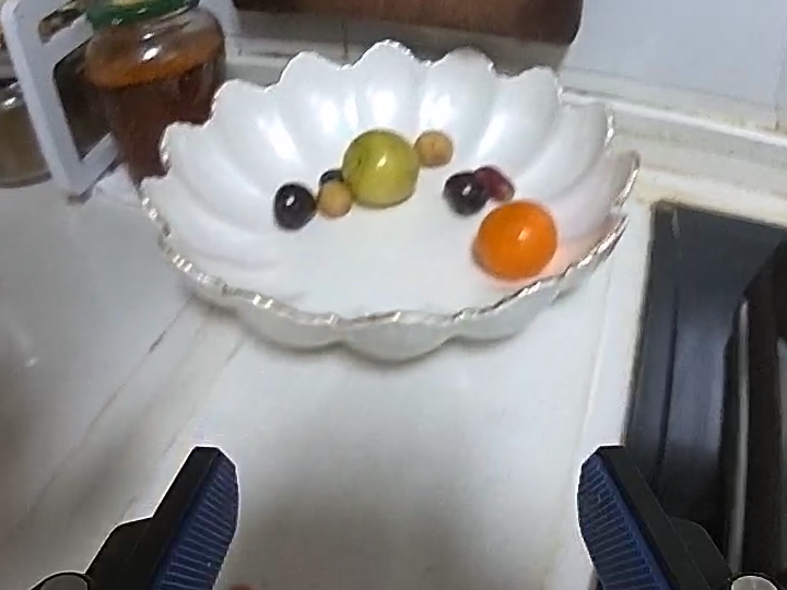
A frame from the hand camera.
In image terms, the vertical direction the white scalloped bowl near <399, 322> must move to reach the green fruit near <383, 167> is up.
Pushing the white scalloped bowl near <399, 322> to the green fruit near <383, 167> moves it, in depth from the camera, farther
